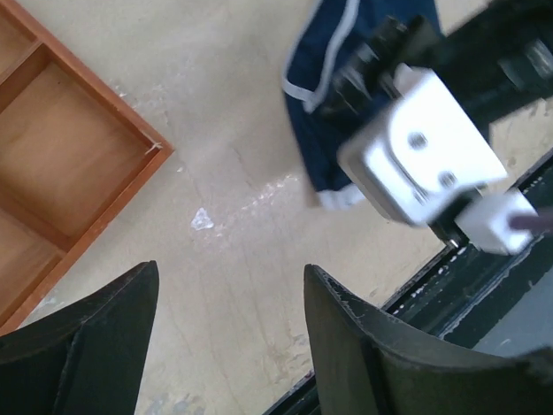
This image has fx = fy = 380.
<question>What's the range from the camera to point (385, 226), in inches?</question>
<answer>14.6 inches.</answer>
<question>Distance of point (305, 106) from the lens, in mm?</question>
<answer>307 millimetres.</answer>
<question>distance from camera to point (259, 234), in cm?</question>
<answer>31.3 centimetres.</answer>
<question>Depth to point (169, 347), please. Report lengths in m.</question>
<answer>0.292 metres.</answer>
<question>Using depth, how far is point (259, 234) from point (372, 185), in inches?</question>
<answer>6.5 inches.</answer>
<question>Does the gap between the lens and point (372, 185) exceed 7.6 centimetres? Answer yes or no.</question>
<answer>Yes.</answer>
